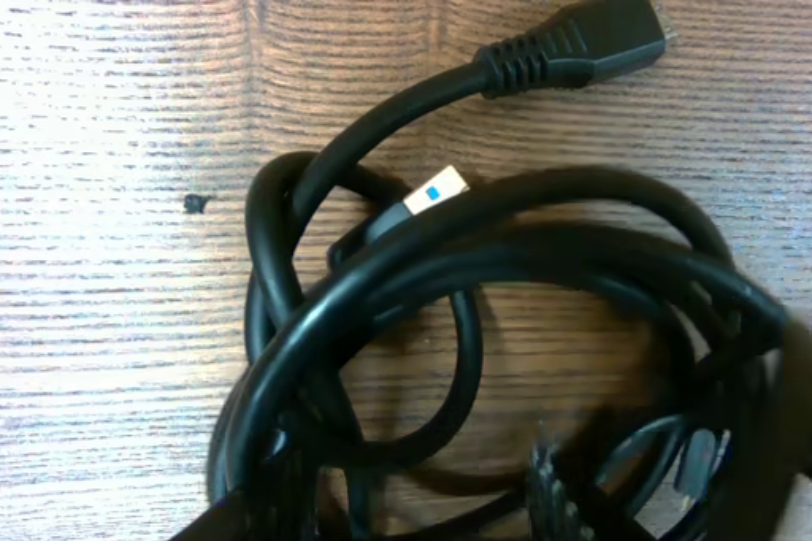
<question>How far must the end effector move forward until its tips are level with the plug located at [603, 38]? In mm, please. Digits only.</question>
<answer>41</answer>
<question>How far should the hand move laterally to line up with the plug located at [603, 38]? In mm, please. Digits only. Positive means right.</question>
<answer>35</answer>
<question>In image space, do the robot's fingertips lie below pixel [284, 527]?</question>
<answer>no</answer>
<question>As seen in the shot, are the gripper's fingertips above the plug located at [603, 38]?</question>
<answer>no</answer>
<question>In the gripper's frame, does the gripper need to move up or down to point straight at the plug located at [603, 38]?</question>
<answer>up</answer>
